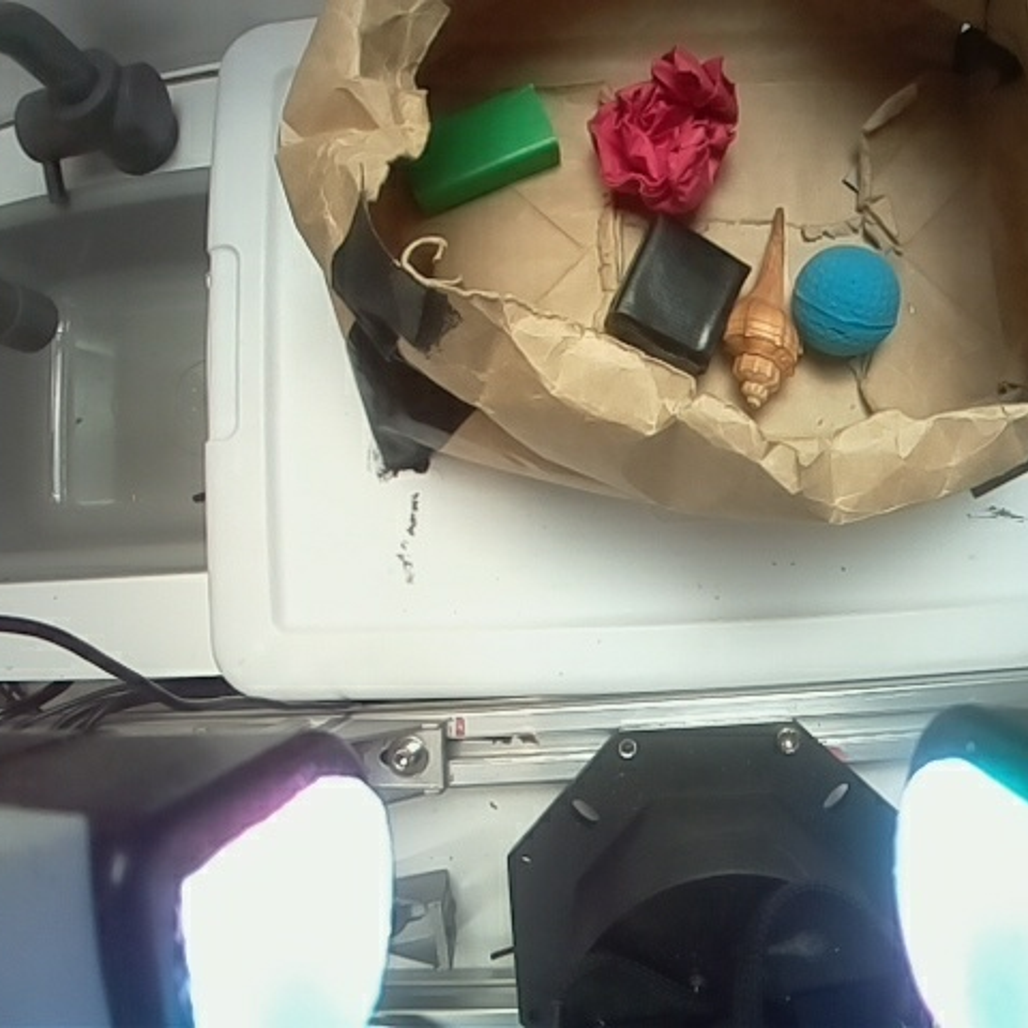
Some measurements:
Were the photo reflected across its vertical midline, where would the shell end up, right or left?

left

Is a right pan the correct fix for the shell being off-centre?

yes

